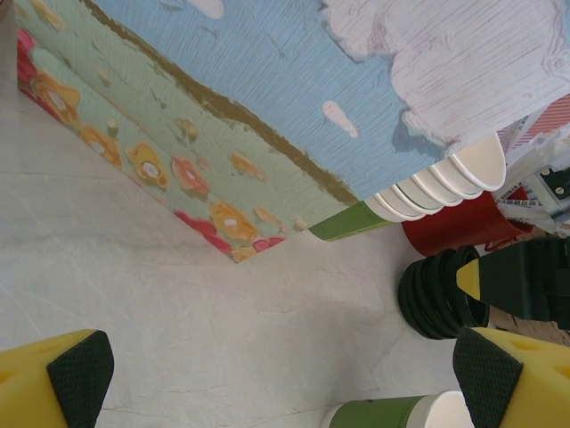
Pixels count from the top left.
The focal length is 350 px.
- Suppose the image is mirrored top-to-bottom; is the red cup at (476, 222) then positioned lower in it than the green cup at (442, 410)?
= yes
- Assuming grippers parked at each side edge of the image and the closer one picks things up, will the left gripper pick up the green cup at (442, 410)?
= no
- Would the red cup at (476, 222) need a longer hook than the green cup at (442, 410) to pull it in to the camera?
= yes
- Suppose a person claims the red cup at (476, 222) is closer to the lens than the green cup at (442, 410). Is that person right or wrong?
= wrong
